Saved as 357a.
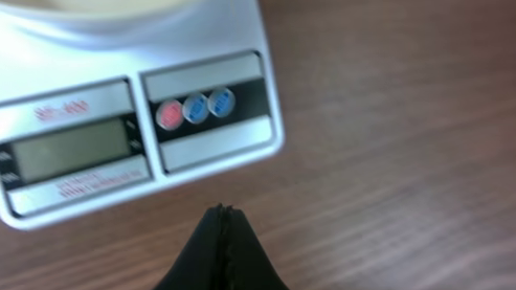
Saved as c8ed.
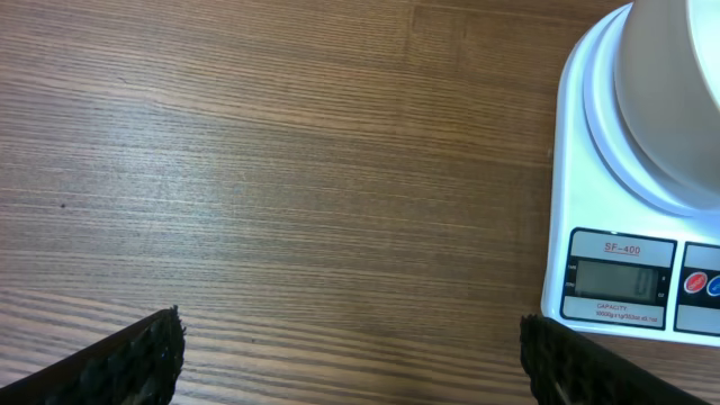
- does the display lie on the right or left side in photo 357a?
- left
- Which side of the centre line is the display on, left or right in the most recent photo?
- right
